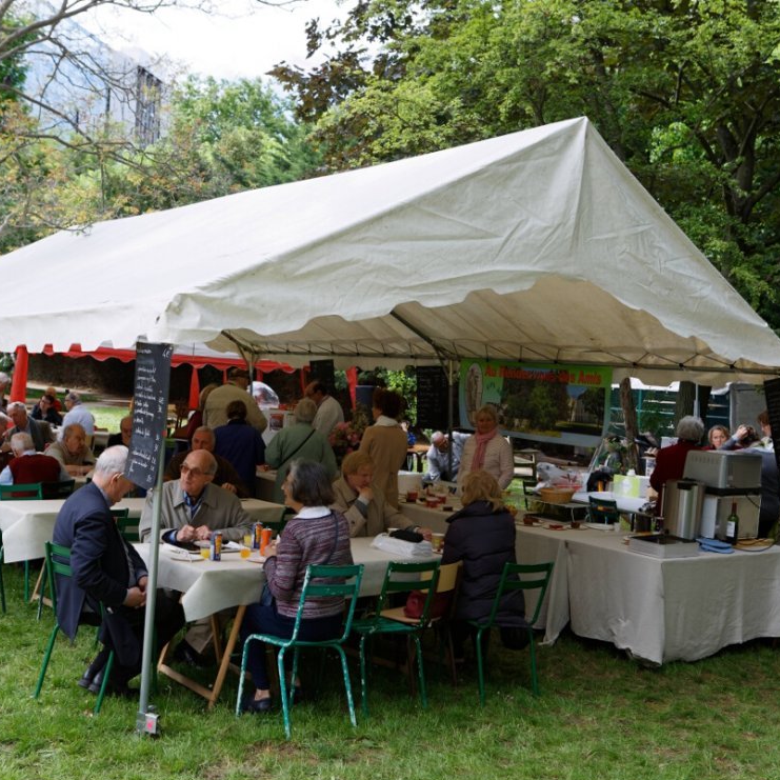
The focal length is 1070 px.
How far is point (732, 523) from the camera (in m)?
7.078
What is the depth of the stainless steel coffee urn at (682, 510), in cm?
684.0
